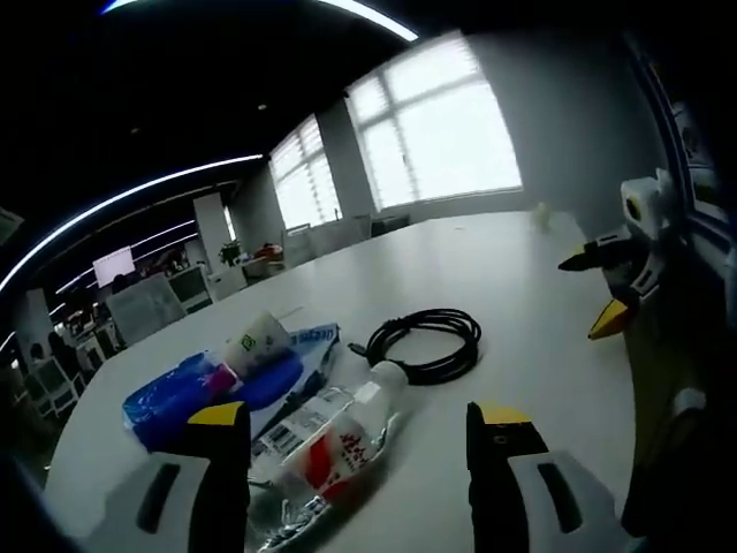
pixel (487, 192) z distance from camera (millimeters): 1826
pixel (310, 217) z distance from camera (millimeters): 3979
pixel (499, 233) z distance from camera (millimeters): 764
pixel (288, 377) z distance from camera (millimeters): 245
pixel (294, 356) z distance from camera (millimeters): 291
